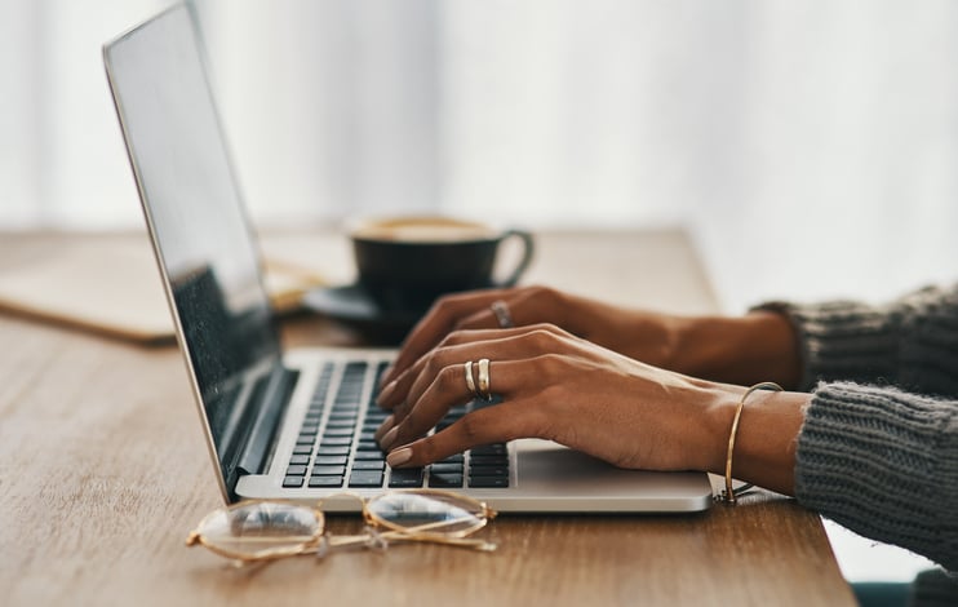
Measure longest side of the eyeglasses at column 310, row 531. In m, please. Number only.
0.135

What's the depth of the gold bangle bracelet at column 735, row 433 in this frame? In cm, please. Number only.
82.7

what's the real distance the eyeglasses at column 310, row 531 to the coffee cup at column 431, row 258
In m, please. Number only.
0.350

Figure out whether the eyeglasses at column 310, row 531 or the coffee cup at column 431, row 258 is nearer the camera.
eyeglasses

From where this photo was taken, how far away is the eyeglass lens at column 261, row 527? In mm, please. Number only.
770

